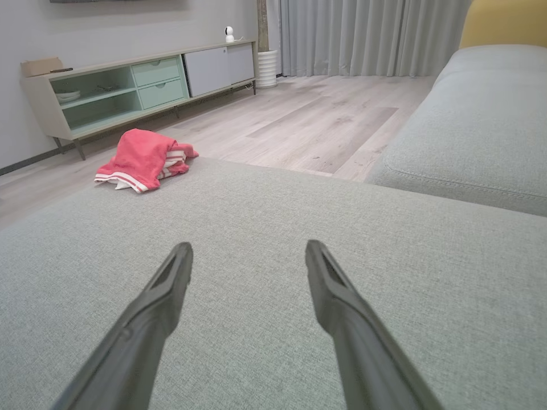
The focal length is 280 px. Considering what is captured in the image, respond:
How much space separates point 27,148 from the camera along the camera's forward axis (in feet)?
5.61

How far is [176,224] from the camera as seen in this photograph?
0.34 metres

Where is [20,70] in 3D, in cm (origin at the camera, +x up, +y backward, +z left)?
(83.6, -159.3, 155.4)

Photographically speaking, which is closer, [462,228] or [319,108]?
[462,228]

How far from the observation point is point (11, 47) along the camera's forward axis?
1529 mm

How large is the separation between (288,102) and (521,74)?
178.2cm

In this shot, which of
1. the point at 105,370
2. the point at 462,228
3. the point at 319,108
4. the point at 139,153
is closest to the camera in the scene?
the point at 105,370

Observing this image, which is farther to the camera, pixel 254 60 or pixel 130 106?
pixel 254 60

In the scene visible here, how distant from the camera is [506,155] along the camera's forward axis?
505mm

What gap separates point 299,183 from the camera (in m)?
0.43

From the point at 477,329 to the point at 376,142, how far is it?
1.53 meters

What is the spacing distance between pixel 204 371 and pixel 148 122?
2605 mm

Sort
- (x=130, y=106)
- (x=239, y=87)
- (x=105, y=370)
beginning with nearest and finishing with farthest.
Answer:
(x=105, y=370), (x=130, y=106), (x=239, y=87)

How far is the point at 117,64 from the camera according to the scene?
1.75 m

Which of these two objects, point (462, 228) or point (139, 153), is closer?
point (462, 228)

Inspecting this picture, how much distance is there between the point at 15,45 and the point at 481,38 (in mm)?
3090

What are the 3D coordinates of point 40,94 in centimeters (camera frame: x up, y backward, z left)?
(65.9, -154.6, 137.5)

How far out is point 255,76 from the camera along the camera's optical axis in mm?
3001

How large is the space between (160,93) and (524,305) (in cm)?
232.3

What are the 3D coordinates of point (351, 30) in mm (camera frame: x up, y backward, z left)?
(1951, -3360, -866)

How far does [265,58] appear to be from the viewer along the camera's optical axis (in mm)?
3134

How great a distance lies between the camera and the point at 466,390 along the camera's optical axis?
16.3cm

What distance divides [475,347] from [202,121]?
236.5cm
